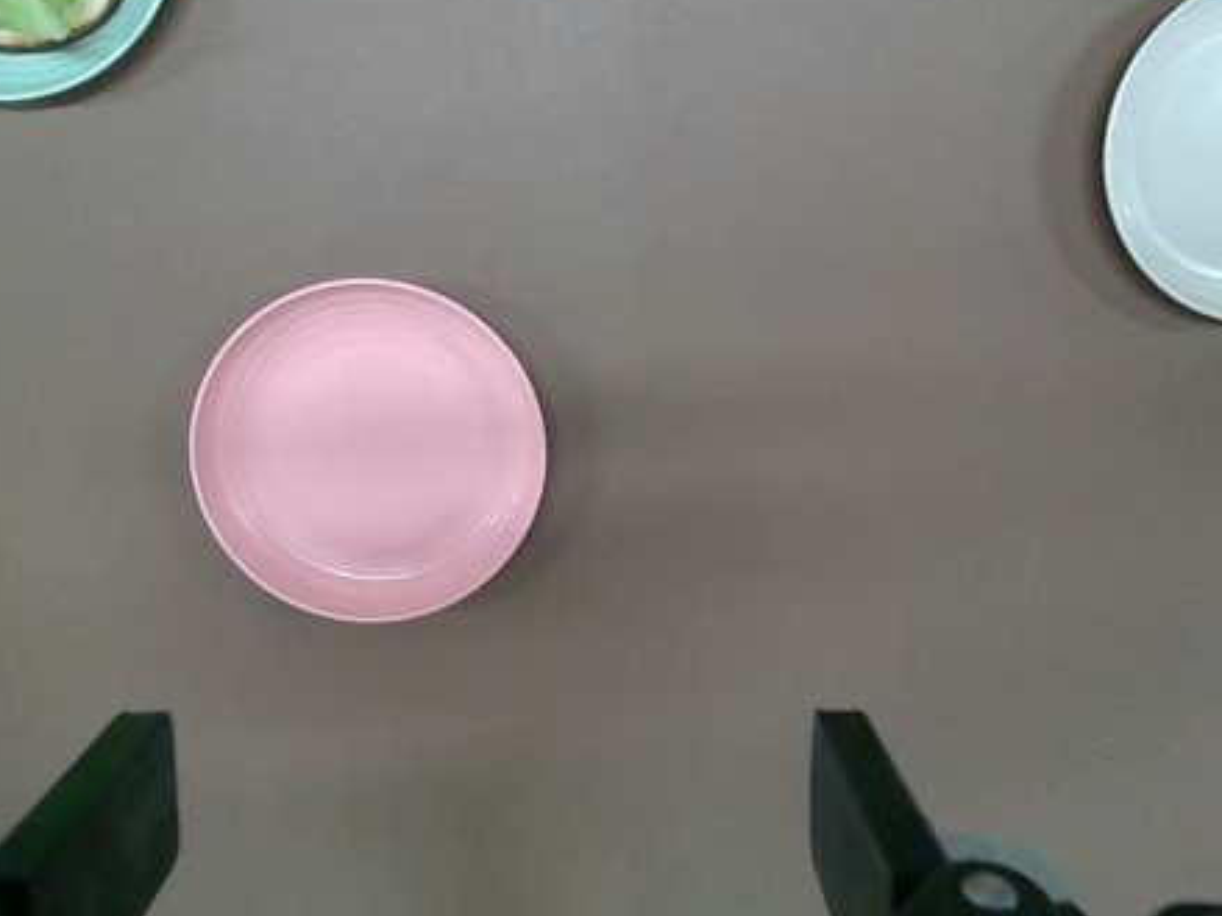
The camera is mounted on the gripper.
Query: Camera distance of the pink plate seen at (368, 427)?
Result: 24.3 in
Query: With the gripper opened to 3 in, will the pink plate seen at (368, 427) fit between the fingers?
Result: no
